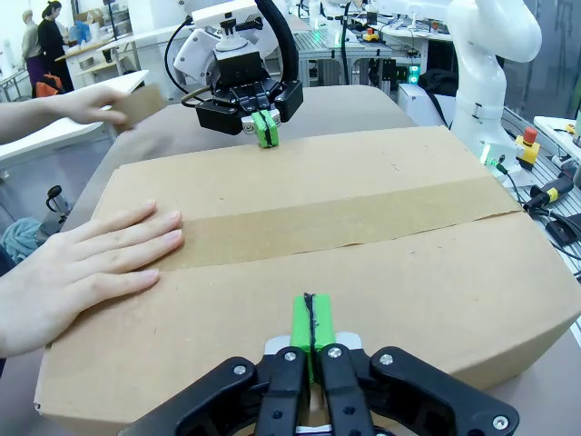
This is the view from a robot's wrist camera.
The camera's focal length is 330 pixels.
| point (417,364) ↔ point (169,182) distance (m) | 0.251 |
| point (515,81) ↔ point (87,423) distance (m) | 3.912 |
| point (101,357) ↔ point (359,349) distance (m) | 0.143 |
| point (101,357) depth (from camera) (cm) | 15.5 |
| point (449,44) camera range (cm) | 183.2 |
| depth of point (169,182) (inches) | 11.0 |
